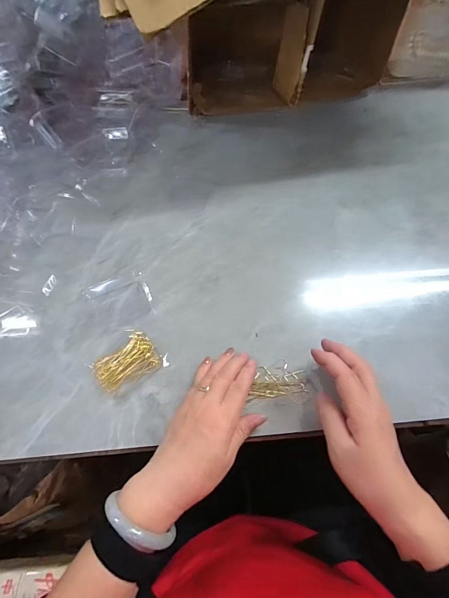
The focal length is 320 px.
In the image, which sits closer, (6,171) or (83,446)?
(83,446)

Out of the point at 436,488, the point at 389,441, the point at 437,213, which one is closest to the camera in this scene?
the point at 389,441

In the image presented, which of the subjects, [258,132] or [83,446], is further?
[258,132]

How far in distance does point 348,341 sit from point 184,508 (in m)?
0.26

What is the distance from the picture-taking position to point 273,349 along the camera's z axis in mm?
383

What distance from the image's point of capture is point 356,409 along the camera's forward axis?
0.28m

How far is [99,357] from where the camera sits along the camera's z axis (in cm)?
37.7

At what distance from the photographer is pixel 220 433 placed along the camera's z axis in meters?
0.29

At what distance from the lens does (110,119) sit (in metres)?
0.58

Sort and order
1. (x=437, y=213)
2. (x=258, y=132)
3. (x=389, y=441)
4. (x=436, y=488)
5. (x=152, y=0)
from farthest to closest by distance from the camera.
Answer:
(x=258, y=132), (x=437, y=213), (x=436, y=488), (x=152, y=0), (x=389, y=441)

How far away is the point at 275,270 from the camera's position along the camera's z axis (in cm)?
43.1

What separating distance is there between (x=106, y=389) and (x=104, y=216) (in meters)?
0.26

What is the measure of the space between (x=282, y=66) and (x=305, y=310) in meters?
0.45

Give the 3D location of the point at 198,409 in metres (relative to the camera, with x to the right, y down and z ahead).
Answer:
(-0.026, 0.110, 0.312)

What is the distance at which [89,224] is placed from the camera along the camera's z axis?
47.4 centimetres

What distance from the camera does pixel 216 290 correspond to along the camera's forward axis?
1.376ft

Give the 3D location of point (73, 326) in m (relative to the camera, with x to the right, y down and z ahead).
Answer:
(-0.192, 0.035, 0.402)

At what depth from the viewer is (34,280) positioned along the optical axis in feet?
1.54

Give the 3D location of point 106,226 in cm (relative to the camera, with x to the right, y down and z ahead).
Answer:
(-17.8, -10.9, 47.4)

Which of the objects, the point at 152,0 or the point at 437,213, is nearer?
the point at 152,0

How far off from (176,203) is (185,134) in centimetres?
15.6

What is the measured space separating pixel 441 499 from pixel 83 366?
46.9 centimetres

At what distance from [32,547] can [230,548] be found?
0.68m
